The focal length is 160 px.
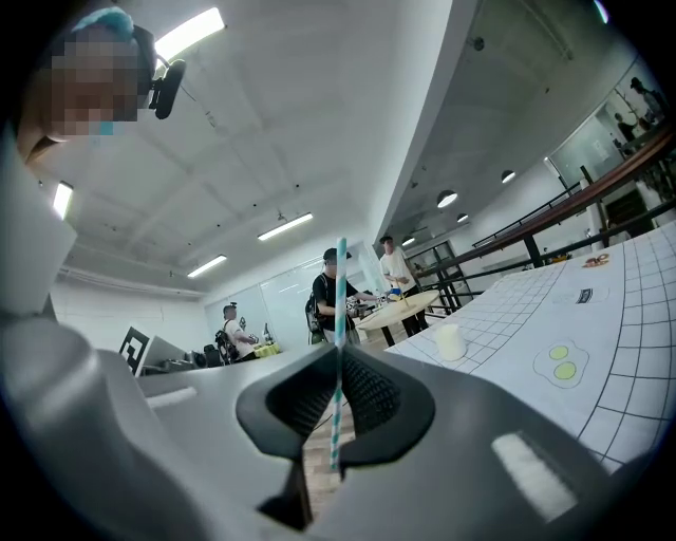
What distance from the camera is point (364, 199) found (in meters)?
3.387

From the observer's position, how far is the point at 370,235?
4093 mm

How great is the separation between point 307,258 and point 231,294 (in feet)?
8.219

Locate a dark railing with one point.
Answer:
[592,192]

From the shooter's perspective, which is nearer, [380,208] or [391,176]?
[391,176]

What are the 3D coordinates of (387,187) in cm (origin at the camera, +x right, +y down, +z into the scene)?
(70.0, -117.2, 219.4)

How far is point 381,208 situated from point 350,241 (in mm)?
1566

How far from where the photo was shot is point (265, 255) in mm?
4199

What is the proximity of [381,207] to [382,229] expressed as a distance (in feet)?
2.346

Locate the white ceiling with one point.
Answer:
(316, 107)

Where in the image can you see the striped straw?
(341, 300)

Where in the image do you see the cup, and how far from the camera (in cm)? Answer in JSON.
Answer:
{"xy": [451, 341], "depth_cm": 38.4}

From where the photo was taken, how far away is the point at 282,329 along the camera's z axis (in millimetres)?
3852

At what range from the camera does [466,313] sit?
64.0cm

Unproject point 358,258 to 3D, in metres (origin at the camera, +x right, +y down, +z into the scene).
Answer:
(0.495, -0.207, 4.254)

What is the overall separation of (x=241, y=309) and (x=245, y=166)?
3585 mm

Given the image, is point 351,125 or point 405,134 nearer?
point 405,134

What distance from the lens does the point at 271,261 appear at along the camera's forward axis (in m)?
4.166

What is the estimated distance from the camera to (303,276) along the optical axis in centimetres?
407.4

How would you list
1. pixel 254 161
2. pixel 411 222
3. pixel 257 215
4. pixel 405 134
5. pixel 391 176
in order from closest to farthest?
1. pixel 405 134
2. pixel 391 176
3. pixel 254 161
4. pixel 257 215
5. pixel 411 222

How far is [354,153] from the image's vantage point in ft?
8.820
